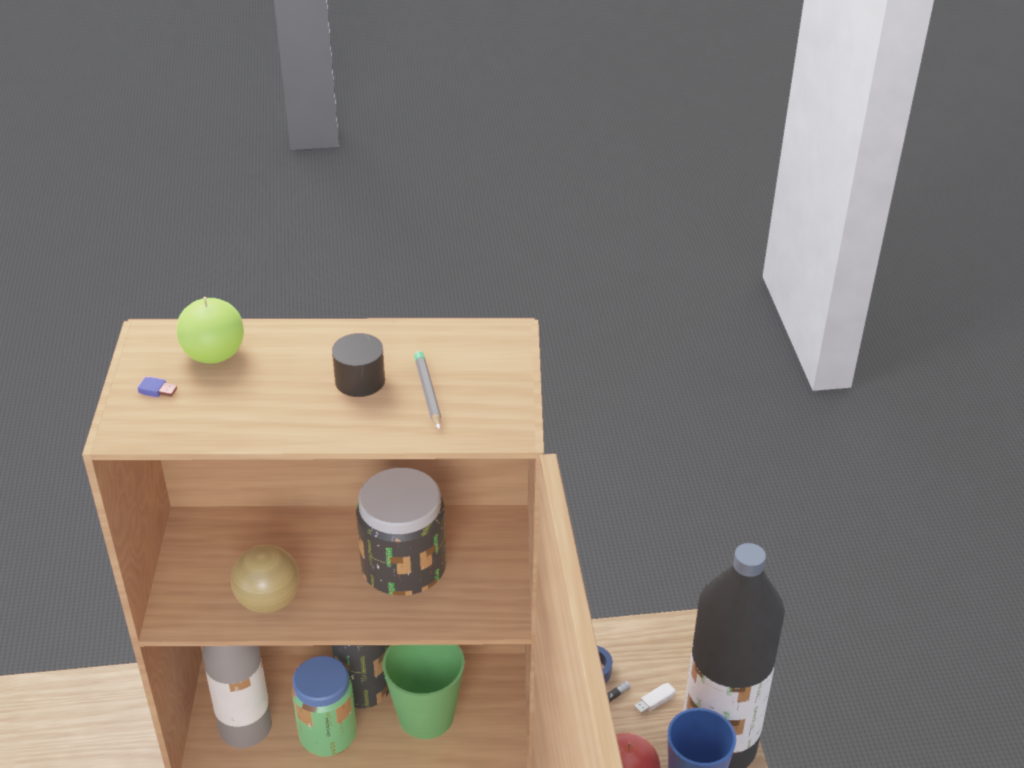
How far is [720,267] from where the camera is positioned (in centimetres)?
335.5

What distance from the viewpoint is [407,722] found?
1.582 m

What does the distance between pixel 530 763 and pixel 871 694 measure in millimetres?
1082

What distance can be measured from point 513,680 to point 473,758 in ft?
0.381

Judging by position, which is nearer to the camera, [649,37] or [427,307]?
[427,307]

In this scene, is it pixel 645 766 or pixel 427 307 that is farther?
pixel 427 307

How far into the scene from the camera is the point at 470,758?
1.581 metres

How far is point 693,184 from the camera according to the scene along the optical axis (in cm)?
362.7

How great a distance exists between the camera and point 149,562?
1430 mm

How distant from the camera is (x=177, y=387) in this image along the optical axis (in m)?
1.289

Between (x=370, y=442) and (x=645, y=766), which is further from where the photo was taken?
(x=645, y=766)

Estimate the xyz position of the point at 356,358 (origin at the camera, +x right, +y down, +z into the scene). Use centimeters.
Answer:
(-13.8, -2.3, 126.3)

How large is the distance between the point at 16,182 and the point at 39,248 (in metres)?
0.316

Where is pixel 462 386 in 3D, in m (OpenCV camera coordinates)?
(-0.045, 0.002, 1.292)

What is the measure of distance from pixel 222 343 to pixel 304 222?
224.6cm

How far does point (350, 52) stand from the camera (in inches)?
163.43

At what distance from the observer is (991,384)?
3.039m
